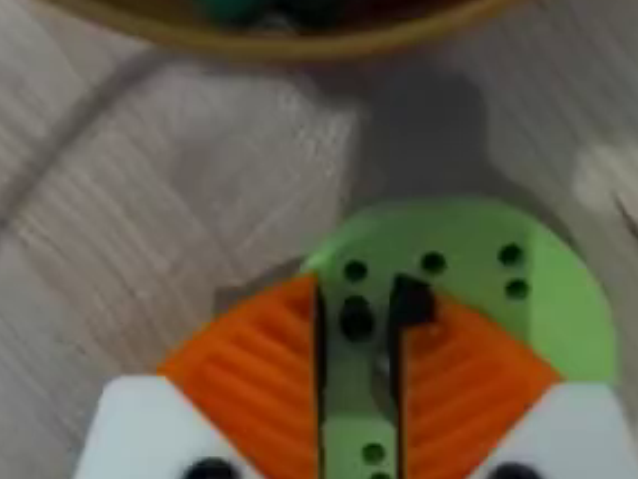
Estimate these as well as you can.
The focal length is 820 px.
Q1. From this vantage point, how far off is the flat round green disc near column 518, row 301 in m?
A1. 0.211 m

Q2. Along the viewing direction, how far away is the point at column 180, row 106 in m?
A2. 0.213 m

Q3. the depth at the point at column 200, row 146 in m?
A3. 0.215 m

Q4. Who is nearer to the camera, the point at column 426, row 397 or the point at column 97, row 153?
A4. the point at column 426, row 397

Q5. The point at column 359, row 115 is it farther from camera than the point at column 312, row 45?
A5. yes

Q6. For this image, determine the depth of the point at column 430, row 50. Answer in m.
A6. 0.207 m

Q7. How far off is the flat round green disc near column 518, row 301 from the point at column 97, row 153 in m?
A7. 0.116 m

